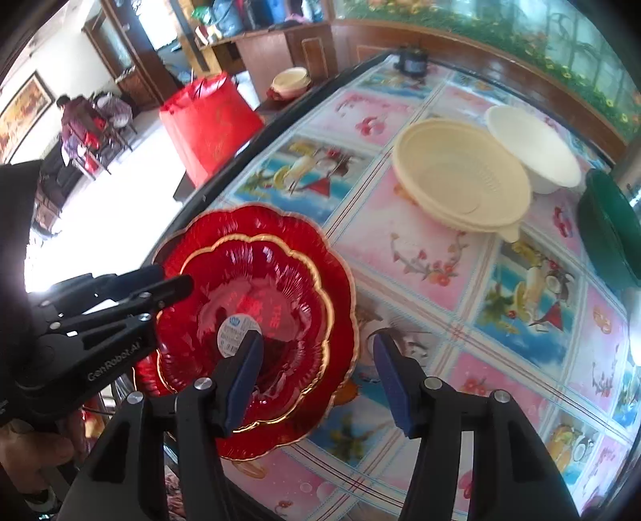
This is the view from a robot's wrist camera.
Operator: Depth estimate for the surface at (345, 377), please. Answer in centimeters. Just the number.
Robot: 13.5
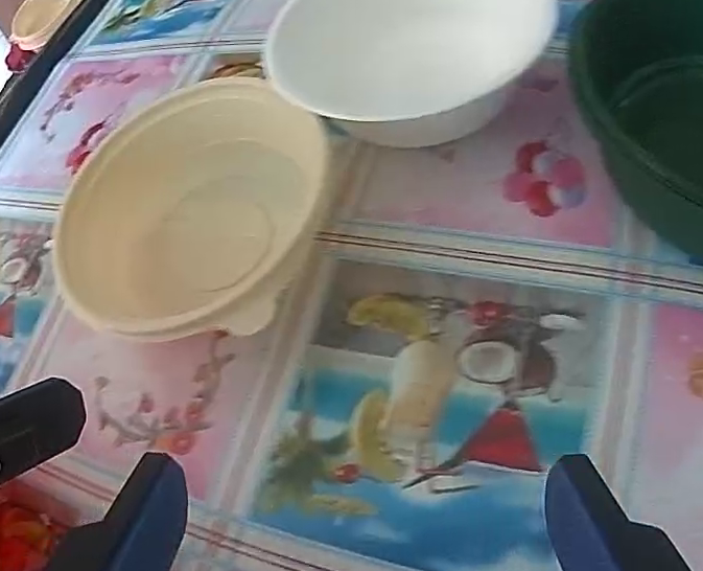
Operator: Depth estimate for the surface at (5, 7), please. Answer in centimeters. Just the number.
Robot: 144.7
